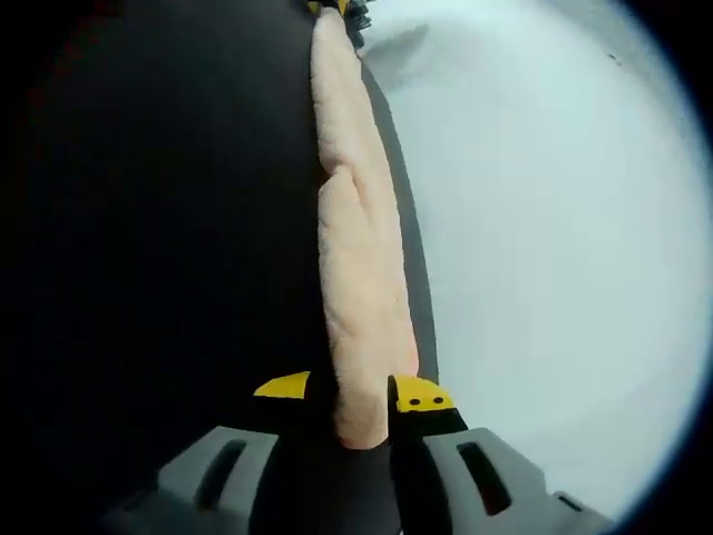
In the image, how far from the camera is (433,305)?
58.2cm

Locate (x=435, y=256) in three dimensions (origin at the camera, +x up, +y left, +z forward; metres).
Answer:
(0.027, -0.213, 0.604)

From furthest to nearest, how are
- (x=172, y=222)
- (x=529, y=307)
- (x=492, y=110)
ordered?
(x=492, y=110) > (x=529, y=307) > (x=172, y=222)

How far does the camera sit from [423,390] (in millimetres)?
89

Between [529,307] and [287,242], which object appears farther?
[529,307]

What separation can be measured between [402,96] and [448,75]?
22.8 cm

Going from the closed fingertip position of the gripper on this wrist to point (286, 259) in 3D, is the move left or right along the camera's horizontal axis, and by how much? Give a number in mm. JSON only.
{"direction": "left", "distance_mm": 49}

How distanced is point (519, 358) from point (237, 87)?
0.686 meters

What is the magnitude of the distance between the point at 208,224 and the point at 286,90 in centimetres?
14.4

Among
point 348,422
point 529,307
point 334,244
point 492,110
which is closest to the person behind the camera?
point 348,422

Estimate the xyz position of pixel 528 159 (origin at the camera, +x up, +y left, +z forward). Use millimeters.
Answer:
(315, -508, 496)

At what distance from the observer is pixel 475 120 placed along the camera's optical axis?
1.934 ft

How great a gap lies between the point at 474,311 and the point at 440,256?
6.67 inches

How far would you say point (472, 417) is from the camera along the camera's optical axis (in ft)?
1.540

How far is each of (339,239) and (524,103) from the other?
890 millimetres

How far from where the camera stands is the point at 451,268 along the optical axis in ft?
1.892

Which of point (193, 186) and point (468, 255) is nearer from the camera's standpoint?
point (193, 186)

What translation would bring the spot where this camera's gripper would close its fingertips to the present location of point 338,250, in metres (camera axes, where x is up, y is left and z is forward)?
(0.065, 0.021, 0.009)

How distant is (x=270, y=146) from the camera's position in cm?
12.5

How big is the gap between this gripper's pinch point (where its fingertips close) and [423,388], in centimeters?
4.2

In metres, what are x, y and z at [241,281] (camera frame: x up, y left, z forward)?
(-0.006, 0.050, 0.095)

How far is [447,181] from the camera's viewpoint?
61.5 centimetres

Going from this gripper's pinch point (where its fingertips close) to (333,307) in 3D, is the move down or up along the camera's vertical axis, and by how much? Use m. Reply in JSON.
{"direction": "up", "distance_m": 0.033}

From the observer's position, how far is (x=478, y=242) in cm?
55.2

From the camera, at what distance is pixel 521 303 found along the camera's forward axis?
0.472 meters

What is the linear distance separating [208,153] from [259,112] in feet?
0.193

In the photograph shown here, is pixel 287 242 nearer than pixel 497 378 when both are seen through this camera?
Yes
